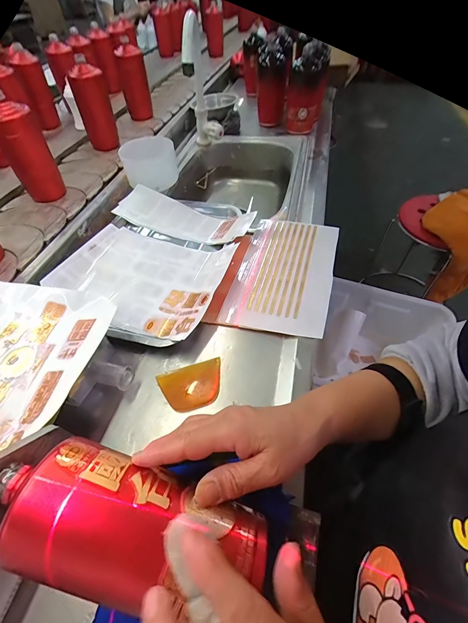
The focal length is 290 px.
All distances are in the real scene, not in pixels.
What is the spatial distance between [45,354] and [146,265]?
0.772ft

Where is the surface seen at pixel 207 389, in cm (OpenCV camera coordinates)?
(-3.4, 10.0, 37.1)

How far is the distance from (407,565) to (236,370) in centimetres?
24.5

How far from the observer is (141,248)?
0.573m

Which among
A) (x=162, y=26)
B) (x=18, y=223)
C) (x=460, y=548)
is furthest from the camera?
(x=162, y=26)

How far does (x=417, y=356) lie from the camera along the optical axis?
308 mm

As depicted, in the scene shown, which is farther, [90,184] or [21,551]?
[90,184]

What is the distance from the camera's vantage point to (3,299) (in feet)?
1.344

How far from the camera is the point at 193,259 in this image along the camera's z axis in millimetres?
531

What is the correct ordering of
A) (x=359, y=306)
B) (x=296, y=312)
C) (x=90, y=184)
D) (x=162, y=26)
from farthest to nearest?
(x=162, y=26)
(x=359, y=306)
(x=90, y=184)
(x=296, y=312)

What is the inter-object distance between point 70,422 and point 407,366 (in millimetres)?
400

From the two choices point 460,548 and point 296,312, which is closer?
point 460,548

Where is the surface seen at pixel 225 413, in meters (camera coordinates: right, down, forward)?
(-0.007, 0.083, 0.235)

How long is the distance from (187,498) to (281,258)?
42.5 centimetres

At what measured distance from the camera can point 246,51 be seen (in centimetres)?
118.8

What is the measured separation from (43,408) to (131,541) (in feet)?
0.638

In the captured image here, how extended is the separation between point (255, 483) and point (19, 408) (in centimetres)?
27.9

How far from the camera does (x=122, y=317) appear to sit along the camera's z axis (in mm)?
456

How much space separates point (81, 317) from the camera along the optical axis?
388mm

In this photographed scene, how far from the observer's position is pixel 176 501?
0.672 ft

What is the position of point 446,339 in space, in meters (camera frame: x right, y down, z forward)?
(0.233, 0.031, 0.319)

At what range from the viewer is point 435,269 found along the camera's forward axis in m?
1.054
